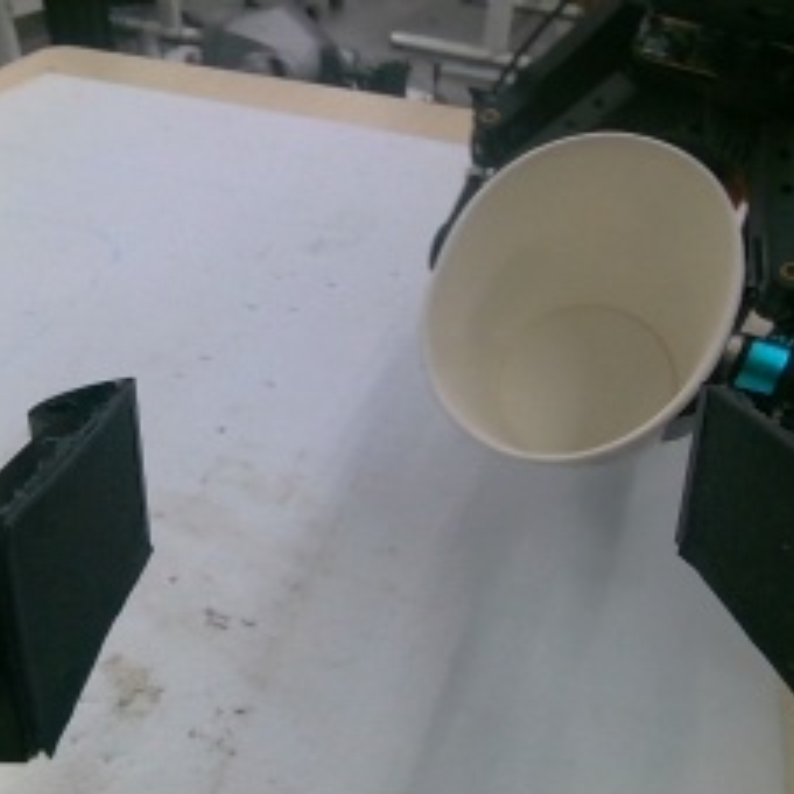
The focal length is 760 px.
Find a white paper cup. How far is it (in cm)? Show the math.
Position in the image: (585, 288)
Endpoints: (582, 138), (582, 459)
Size in the image = 459 − 138 = 321 px
Actual size ≈ 7.3 cm
Depth = focal length × actual size / size in the image = 760 × 7.3 / 321 = 17.3 cm
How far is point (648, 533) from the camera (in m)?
0.262
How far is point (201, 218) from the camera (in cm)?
41.3
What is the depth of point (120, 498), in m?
0.095
